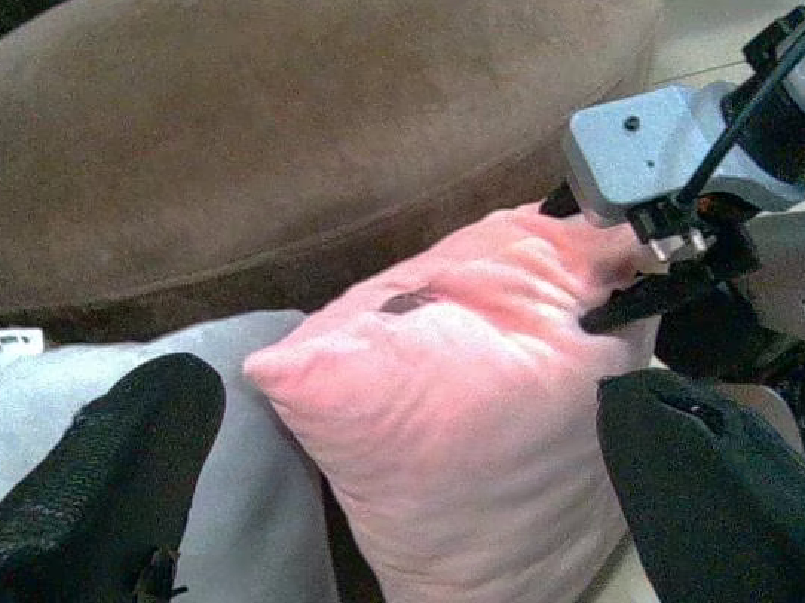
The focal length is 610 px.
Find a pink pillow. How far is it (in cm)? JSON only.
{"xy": [437, 389], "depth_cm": 31.2}
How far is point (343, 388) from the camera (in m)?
0.305
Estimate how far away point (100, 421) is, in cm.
7.4
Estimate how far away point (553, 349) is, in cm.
32.3
